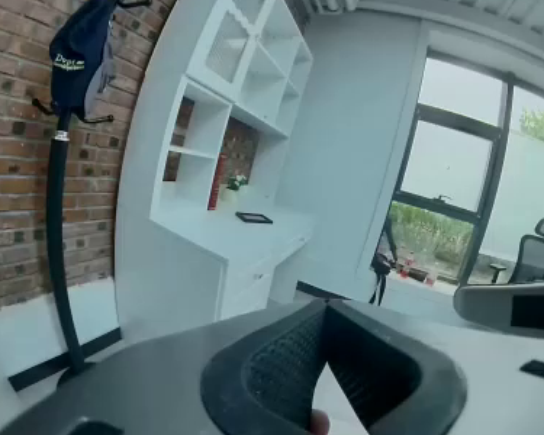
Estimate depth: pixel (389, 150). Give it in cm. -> The depth is 148.1 cm.
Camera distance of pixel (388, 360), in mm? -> Its depth is about 67 mm.
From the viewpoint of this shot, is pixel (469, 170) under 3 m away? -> Yes
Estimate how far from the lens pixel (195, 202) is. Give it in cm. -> Looks like 102.3 cm.
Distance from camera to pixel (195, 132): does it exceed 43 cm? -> Yes
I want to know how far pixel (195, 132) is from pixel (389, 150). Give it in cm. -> I'd say 137.4 cm.
